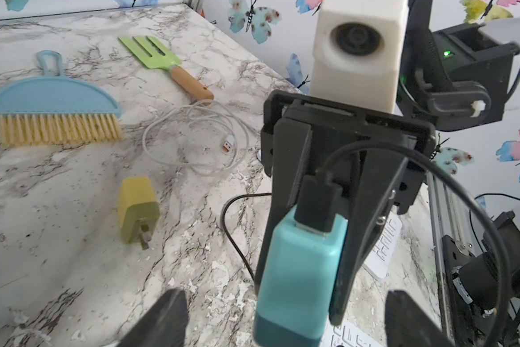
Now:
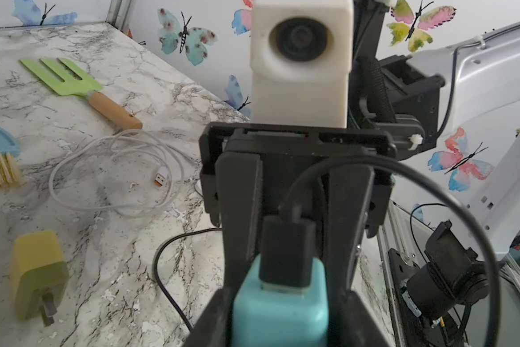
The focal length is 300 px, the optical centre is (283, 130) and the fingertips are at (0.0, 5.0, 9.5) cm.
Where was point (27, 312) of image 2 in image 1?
[130, 237]
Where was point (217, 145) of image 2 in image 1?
[278, 110]
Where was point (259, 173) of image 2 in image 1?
[308, 140]
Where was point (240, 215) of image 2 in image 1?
[287, 171]
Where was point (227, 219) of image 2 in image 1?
[277, 172]
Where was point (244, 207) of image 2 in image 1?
[291, 165]
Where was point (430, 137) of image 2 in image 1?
[497, 105]
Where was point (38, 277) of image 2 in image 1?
[138, 211]
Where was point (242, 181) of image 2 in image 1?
[293, 144]
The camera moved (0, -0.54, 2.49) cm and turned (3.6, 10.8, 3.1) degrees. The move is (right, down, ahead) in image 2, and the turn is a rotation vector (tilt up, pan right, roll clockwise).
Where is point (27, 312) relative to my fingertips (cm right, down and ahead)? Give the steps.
Same point in image 1: (130, 237)
Lens distortion: small, but non-square pixels can throw off triangulation
Depth by eye ≈ 22.1 cm
Right of the camera ≈ -19.0 cm
Down from the camera ≈ 12.6 cm
From the fingertips = (right, down, depth) − fingertips = (-19.0, 12.6, 22.1) − (0.0, 5.0, 9.5) = (-19.0, 7.6, 12.6) cm
Would closing now pinch that exact spot? no
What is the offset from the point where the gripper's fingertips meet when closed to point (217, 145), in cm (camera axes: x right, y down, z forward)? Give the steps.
Same point in image 1: (278, 110)
Lens distortion: small, but non-square pixels can throw off triangulation
Depth by eye ≈ 14.7 cm
Right of the camera = (x − centre x) × depth ÷ focal length = (217 − 283) × 14.7 ÷ 300 = -3.2 cm
Down from the camera = (y − centre y) × depth ÷ focal length = (145 − 130) × 14.7 ÷ 300 = 0.7 cm
From the fingertips = (right, down, depth) − fingertips = (-3.2, 0.7, 14.7) − (0.0, 5.0, 9.5) = (-3.2, -4.3, 5.2) cm
Would closing now pinch that exact spot? no
